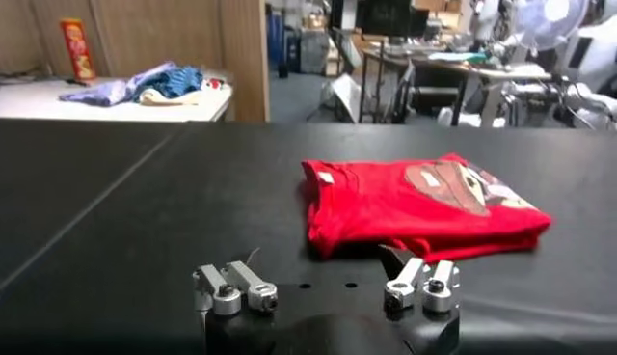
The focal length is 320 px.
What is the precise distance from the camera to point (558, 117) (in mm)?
1940

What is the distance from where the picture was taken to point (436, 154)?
0.61 m

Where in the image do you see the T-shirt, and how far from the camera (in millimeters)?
[415, 205], 379 millimeters

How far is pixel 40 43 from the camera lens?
4.874ft

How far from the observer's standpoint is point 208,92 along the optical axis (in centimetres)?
100.2

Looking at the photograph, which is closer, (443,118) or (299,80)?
(443,118)

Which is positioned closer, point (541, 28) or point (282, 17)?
point (541, 28)

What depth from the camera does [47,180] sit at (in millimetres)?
465

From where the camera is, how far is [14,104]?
0.86m

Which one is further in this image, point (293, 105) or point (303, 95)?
point (303, 95)

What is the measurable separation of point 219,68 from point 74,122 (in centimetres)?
85.7

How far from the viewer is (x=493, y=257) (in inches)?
13.74

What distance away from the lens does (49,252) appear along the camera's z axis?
32.9 centimetres

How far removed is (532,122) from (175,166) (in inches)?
151.88

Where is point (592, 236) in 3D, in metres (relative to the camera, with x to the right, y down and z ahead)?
(0.351, 0.072, 0.389)

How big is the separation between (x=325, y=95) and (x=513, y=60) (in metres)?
2.55

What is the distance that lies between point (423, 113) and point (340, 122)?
46.38 inches

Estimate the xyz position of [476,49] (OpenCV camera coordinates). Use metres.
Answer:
(1.463, -1.124, 2.747)
